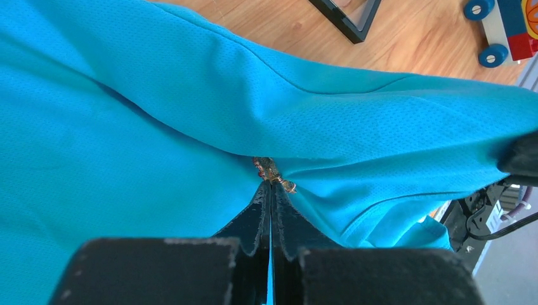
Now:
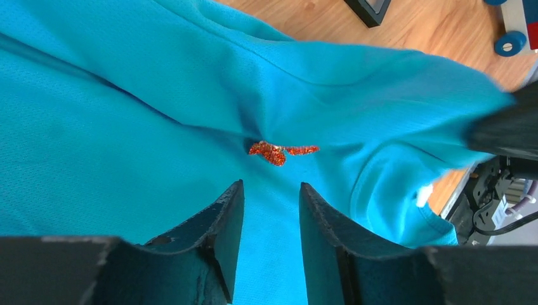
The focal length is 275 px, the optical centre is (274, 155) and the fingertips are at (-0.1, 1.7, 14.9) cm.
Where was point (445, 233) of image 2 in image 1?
[439, 237]
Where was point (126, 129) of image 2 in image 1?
[130, 140]
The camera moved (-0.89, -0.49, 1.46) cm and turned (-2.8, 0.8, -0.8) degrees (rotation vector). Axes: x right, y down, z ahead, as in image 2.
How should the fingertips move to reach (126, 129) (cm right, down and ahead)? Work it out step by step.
Same point in image 1: (130, 140)
Lens distortion: small
Corrected for the turn = (130, 140) rotated by (2.8, -0.8, 0.8) degrees = (125, 124)
Parallax in y = 124 - 129 = -5 px, too small to triangulate
Depth by eye: about 14.5 cm
Right of the camera = (x - centre x) * depth / focal length = (126 - 274) * 14.5 / 275 = -7.8 cm
Down from the camera = (y - centre y) * depth / focal length = (129 - 155) * 14.5 / 275 = -1.4 cm
Offset = (right, down, depth) - fingertips = (-7.8, -1.4, 14.5) - (-0.1, 1.7, 14.9) = (-7.7, -3.1, -0.4) cm
Would closing now pinch that exact spot? no
